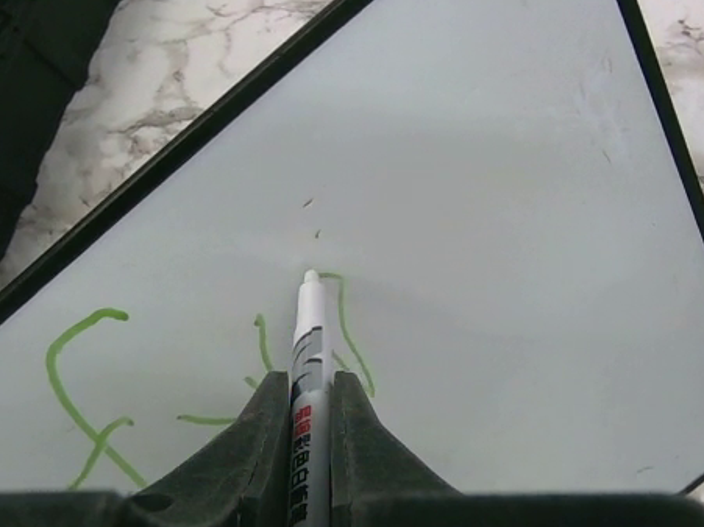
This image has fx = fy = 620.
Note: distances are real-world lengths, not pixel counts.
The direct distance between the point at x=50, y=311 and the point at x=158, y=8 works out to 19.7 inches.
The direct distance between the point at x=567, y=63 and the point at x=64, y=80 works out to 19.6 inches.
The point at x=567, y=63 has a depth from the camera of 7.6 inches.
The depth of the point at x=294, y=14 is 21.3 inches.
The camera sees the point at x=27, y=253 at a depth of 20.7 inches.
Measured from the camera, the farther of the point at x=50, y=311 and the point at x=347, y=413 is the point at x=50, y=311.
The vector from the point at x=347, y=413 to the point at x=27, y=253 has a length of 19.8 inches.
